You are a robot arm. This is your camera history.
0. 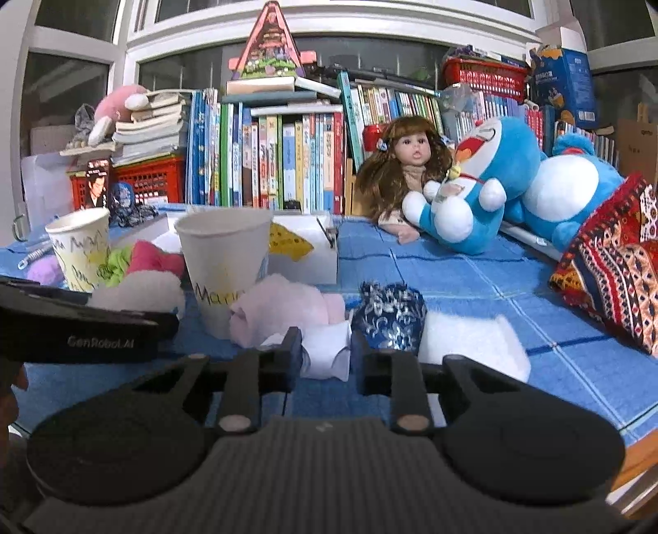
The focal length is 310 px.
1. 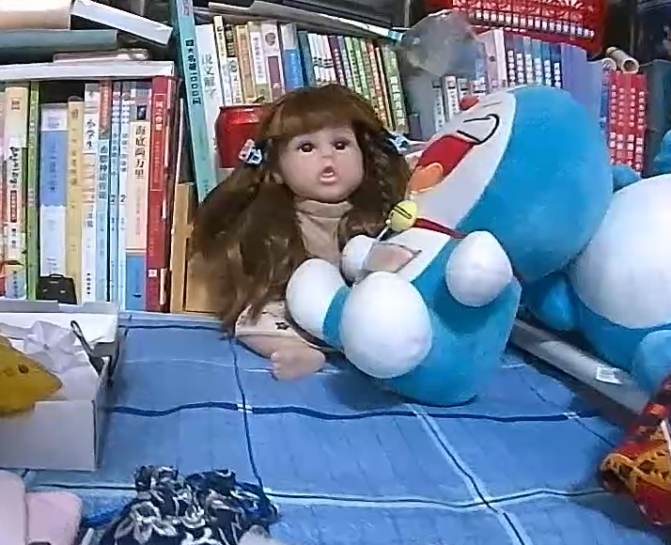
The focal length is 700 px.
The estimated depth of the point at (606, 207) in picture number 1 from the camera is 44cm.
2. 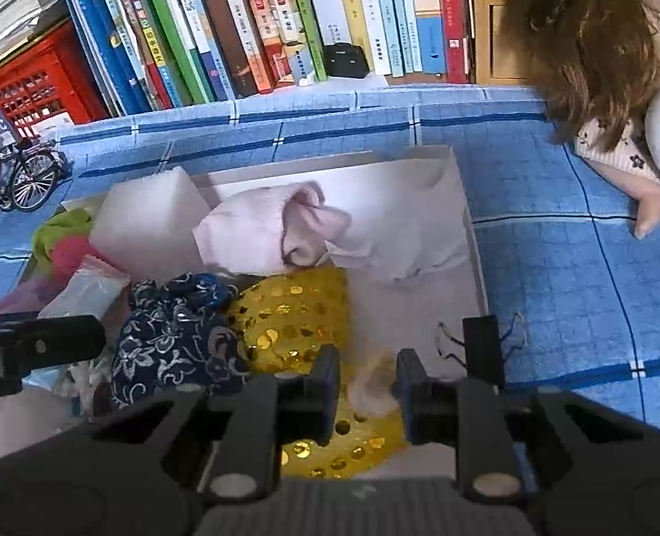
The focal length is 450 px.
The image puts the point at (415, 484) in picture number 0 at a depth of 4cm.
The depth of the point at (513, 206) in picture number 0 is 43cm.
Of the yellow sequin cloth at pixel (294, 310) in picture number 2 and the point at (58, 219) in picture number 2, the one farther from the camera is the point at (58, 219) in picture number 2.
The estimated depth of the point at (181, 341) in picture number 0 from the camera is 21cm.
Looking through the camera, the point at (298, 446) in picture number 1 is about 36cm away.
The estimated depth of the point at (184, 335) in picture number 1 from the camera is 57cm.
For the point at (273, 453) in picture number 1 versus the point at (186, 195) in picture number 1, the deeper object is the point at (186, 195) in picture number 1.
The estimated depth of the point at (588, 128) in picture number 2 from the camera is 25cm.
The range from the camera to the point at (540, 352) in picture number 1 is 52cm.
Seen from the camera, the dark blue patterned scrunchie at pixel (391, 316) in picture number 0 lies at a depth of 21cm.
